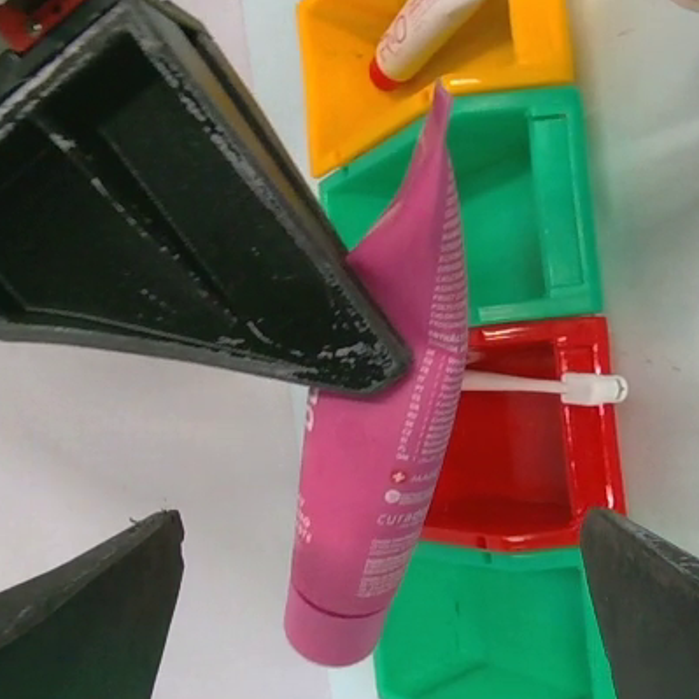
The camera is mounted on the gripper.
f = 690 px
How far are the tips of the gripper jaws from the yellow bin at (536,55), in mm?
304 millimetres

